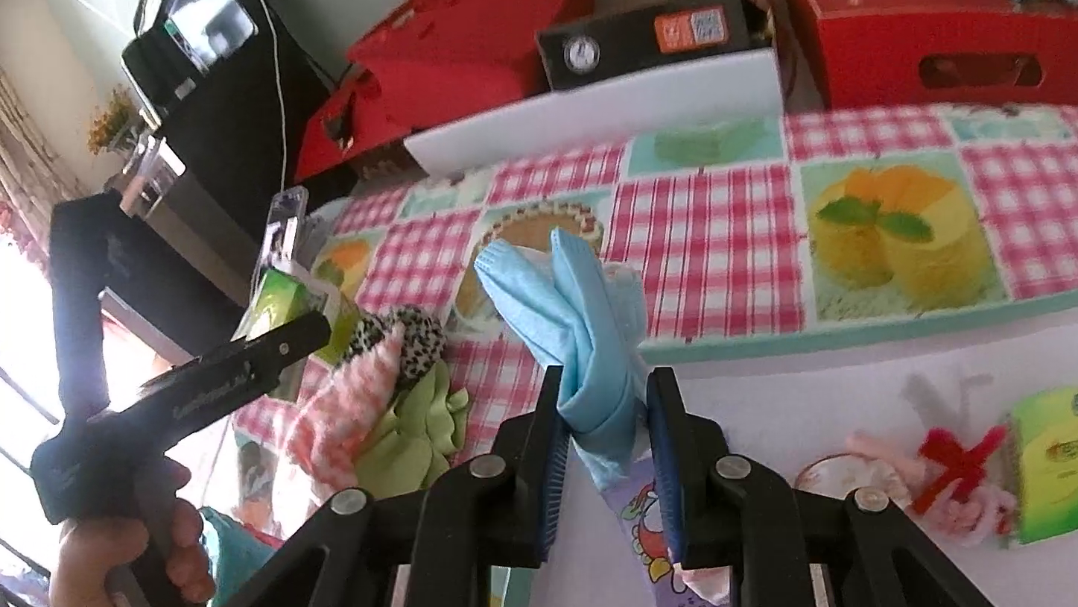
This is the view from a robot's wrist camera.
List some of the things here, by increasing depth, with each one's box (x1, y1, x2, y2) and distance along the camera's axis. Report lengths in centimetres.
green scrunchie: [355, 359, 469, 499]; 24.3 cm
leopard print scrunchie: [343, 305, 446, 397]; 27.3 cm
white tray: [405, 48, 783, 177]; 33.9 cm

